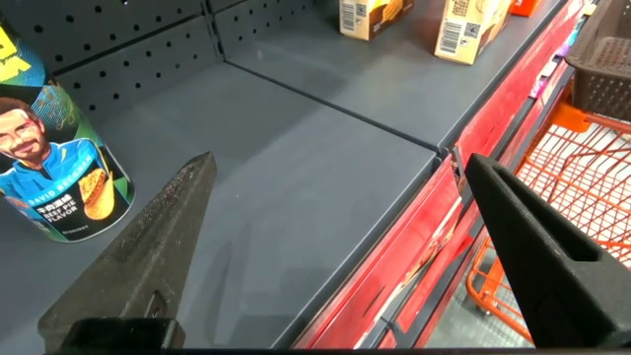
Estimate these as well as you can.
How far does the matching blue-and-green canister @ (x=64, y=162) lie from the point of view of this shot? 0.196 meters
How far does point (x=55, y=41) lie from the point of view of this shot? 0.266 meters
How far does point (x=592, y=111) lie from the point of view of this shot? 0.525 meters
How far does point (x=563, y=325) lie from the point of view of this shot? 0.075 meters
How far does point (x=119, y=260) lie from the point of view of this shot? 0.077 meters
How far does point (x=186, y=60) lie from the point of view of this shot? 0.350 meters
